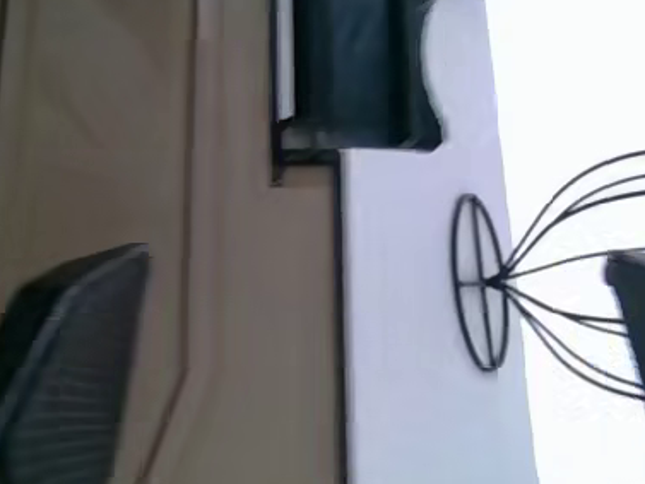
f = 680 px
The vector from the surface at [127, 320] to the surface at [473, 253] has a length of 46.1 cm.
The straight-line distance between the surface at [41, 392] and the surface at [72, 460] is 1.1 cm.
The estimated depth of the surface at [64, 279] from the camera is 7.5 cm.
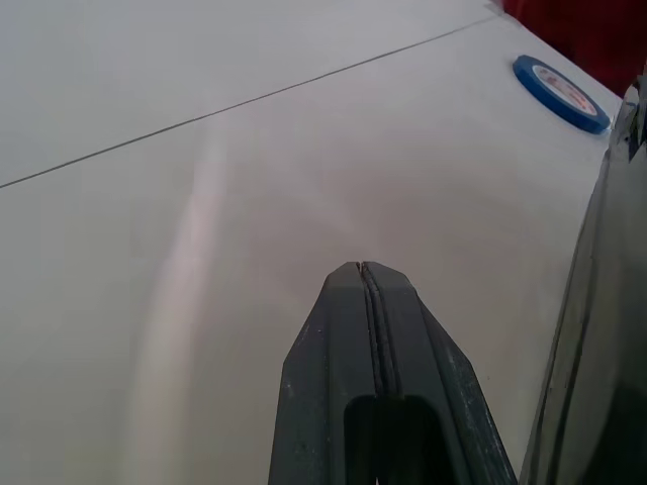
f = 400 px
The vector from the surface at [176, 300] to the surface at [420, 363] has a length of 7.3 cm.
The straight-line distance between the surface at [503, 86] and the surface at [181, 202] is 32.5 cm.
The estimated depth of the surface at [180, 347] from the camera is 10.2 cm.
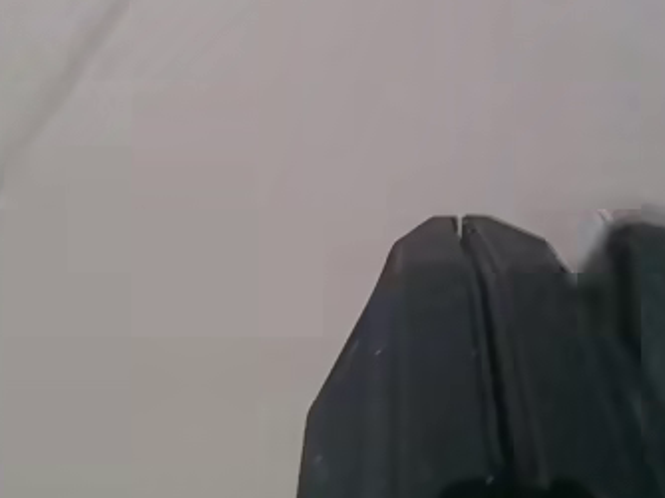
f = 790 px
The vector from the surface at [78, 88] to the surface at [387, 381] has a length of 22.5 cm.
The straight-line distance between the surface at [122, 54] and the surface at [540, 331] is 23.8 cm.
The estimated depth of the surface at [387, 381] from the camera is 6.4 cm.
